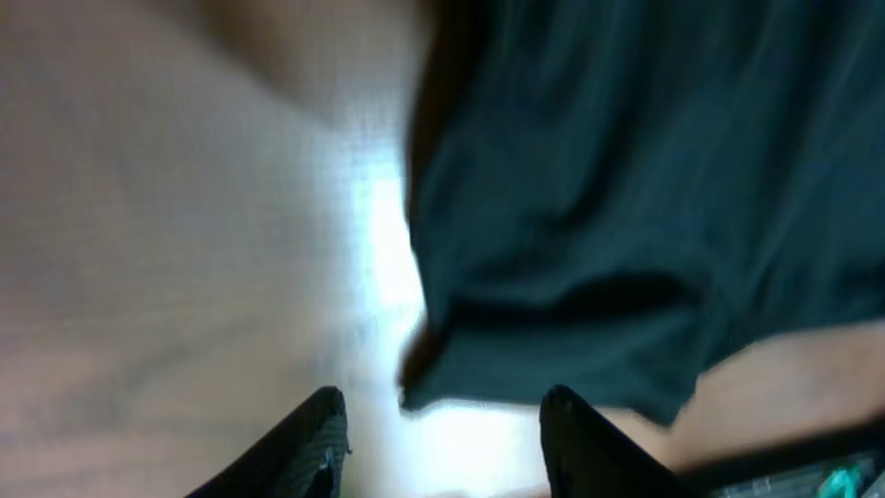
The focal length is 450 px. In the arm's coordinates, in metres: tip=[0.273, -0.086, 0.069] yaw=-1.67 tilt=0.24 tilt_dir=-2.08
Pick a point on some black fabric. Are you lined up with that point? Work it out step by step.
Black fabric: at (650, 212)
Where the gripper would land: (395, 225)
Error right in the picture ≈ 0.104 m
Error up in the picture ≈ -0.002 m
Picture right, in the arm's axes = (cos(yaw), sin(yaw)) = (cos(-1.67), sin(-1.67)) = (-0.099, -0.995)
Picture up, in the arm's axes = (-sin(yaw), cos(yaw)) = (0.995, -0.099)
Move = error right · picture right + error up · picture up = 0.104 · (-0.099, -0.995) + (-0.002) · (0.995, -0.099) = (-0.012, -0.103) m
Goal = tip + move = (0.273, -0.086) + (-0.012, -0.103) = (0.261, -0.189) m
Length of the move = √((-0.012)² + (-0.103)²) = 0.104 m
Lined up (within 0.02 m)? 0.104 ≥ 0.02, so no
